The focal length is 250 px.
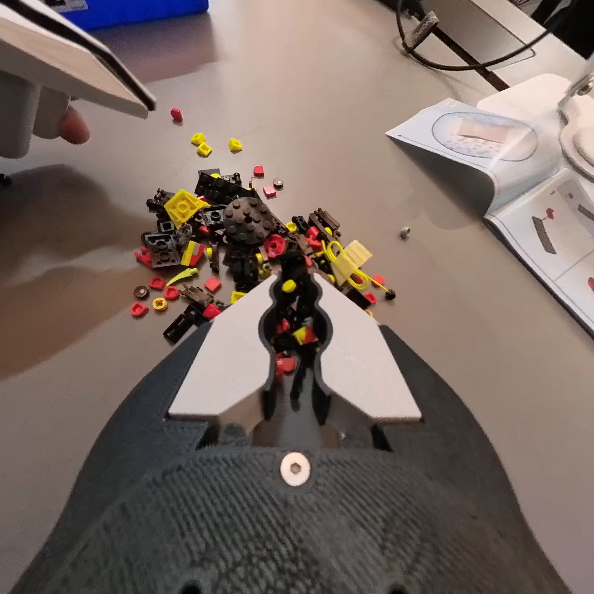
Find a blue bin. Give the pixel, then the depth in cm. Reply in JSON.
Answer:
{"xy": [138, 9], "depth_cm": 23.4}

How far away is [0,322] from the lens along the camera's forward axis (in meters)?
0.140

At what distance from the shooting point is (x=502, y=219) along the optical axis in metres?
0.204

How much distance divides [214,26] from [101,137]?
179 mm

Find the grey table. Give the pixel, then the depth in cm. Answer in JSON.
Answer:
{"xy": [321, 96], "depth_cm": 23.8}

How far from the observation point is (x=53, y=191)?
17.1cm

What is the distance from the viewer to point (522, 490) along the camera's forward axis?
0.465 ft

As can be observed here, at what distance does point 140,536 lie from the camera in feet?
0.136

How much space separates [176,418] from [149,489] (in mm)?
18

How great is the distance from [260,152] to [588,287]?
281 mm

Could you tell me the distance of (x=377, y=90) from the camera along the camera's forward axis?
25.2 cm

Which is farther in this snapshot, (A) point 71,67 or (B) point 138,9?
(B) point 138,9

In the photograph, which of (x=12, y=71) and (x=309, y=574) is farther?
(x=12, y=71)

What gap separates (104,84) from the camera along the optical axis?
0.110 metres

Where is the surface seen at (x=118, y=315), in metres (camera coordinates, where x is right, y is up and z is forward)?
(-0.106, -0.011, 0.149)

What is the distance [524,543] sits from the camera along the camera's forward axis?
44mm

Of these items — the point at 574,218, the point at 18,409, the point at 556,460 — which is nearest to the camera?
the point at 18,409

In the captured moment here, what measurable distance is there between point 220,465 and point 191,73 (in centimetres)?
30.8

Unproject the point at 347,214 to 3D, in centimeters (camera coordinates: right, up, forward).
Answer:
(4.0, 6.4, 19.5)
